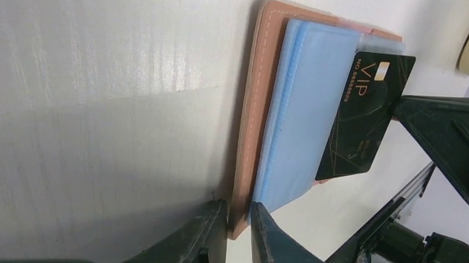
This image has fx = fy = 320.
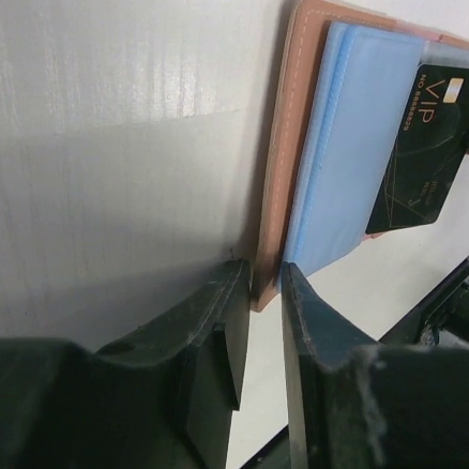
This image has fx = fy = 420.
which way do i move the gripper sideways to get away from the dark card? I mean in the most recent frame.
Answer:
Left.
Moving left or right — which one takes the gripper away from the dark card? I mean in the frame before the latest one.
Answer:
Left.
